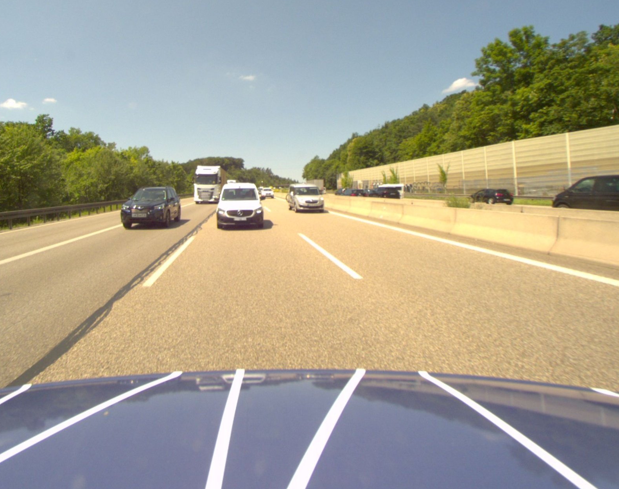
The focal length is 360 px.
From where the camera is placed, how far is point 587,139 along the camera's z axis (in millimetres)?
34651

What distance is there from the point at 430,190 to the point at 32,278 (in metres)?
53.7

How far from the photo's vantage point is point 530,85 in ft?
133

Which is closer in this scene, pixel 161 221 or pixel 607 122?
pixel 161 221

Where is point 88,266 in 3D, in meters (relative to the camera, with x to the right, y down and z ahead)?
(-4.90, 0.54, 7.23)

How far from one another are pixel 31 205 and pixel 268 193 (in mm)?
35230

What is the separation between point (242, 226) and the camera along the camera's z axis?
15067 millimetres

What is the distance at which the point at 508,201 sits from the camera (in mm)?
33024

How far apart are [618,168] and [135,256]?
127ft

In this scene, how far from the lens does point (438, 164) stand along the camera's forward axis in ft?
170

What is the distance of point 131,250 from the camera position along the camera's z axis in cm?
920

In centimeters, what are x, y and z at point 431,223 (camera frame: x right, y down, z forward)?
(395, -81, 1325)

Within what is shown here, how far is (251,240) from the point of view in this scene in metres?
11.1

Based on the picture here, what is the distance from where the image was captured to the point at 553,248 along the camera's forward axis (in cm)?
856

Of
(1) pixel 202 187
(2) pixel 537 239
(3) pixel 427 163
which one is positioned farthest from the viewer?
(3) pixel 427 163

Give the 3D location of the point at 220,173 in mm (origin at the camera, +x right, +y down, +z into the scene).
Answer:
(-9581, -7415, 35776)

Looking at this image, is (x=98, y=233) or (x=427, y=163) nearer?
(x=98, y=233)

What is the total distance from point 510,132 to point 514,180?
717 cm

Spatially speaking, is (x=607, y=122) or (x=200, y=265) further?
(x=607, y=122)

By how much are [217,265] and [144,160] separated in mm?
53876

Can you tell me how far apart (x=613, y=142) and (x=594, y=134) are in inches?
54.0

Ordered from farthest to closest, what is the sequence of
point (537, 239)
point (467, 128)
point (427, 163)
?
point (427, 163), point (467, 128), point (537, 239)

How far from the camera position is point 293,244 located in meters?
10.5
